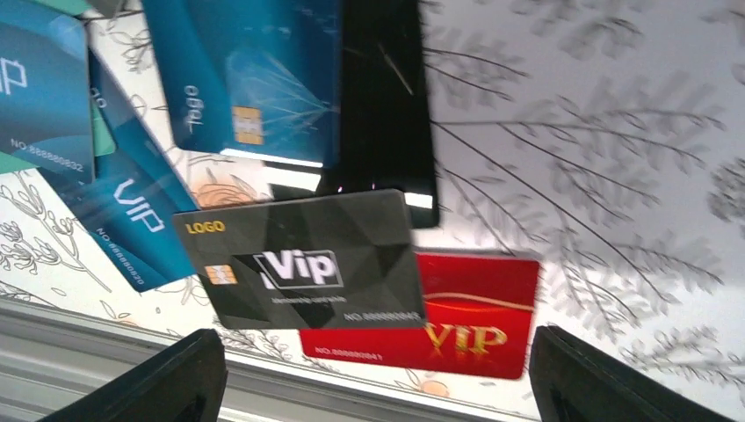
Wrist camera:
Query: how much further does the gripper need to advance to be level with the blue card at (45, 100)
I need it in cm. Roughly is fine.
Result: Roughly 5 centimetres ahead of the tips.
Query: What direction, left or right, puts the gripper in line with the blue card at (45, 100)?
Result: My answer: left.
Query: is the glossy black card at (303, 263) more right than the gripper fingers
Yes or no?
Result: No
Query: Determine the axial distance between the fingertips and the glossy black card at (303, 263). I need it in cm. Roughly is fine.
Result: The glossy black card at (303, 263) is 4 centimetres ahead.
